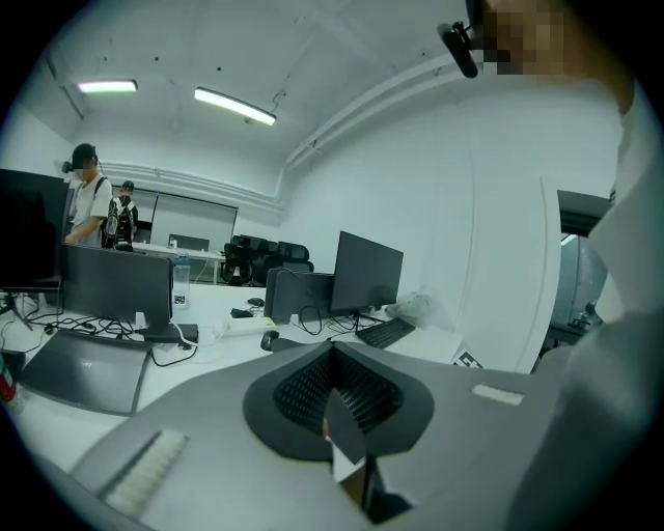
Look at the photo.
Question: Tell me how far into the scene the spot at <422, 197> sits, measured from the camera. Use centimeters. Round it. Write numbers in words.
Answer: One hundred eighteen centimetres.

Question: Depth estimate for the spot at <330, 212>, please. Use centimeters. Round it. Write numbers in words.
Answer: Two hundred nineteen centimetres.

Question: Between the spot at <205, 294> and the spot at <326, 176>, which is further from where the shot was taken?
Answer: The spot at <326, 176>.

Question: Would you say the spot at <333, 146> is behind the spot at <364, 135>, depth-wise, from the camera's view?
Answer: Yes.

